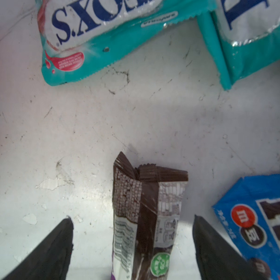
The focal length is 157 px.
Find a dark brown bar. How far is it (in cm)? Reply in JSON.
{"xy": [149, 194], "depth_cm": 10.7}
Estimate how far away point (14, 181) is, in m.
0.165
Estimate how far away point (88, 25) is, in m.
0.111
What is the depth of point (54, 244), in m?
0.073
